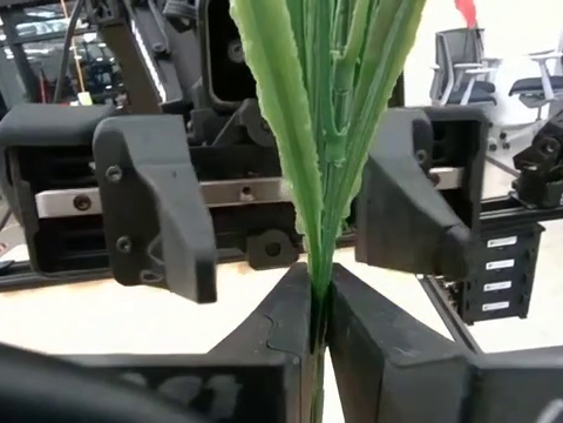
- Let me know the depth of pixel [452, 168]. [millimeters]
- about 165 mm
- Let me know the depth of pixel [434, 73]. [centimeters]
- about 356.3 cm
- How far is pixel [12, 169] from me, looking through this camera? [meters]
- about 0.131 m
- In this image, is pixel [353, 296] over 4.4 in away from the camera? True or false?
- false
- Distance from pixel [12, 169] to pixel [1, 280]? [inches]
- about 26.3 in
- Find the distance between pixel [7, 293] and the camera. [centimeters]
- about 64.3 cm
